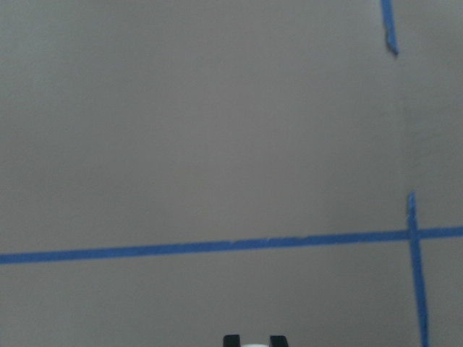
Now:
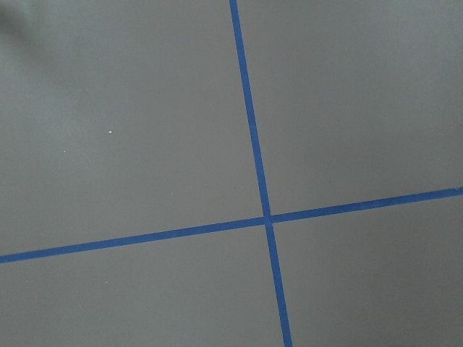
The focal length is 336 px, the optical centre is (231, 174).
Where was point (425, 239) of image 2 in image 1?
[175, 312]
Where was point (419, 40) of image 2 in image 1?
[209, 41]
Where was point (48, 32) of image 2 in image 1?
out of view
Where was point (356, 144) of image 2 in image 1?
[105, 177]
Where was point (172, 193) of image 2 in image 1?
out of view
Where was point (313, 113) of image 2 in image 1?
[56, 128]
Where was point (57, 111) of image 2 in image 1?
out of view
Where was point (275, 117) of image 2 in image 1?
[6, 129]
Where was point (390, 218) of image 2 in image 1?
[134, 281]
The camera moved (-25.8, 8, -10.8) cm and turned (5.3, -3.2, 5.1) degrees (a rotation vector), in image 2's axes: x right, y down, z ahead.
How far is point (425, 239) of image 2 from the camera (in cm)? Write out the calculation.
In image 1: (175, 312)
Lens distortion: small
Corrected for the turn = (175, 312) rotated by (-5.3, 3.2, -5.1) degrees = (206, 353)
Parallax in x = 206 - 425 = -219 px
Pixels from centre = 206 - 231 = -25 px
Depth = (focal length × move right - pixels from centre × move ahead) / parallax = (336 × (-25.8) - (-25) × (-10.8)) / (-219) = (-8668.8 - 270) / (-219) = -8938.8 / (-219) = 40.8 cm
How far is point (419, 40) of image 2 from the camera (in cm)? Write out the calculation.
In image 1: (209, 41)
Lens distortion: small
Corrected for the turn = (209, 41) rotated by (-5.3, 3.2, -5.1) degrees = (218, 78)
Parallax in x = 218 - 419 = -201 px
Pixels from centre = 218 - 231 = -13 px
Depth = (focal length × move right - pixels from centre × move ahead) / parallax = (336 × (-25.8) - (-13) × (-10.8)) / (-201) = (-8668.8 - 140.4) / (-201) = -8809.2 / (-201) = 43.8 cm
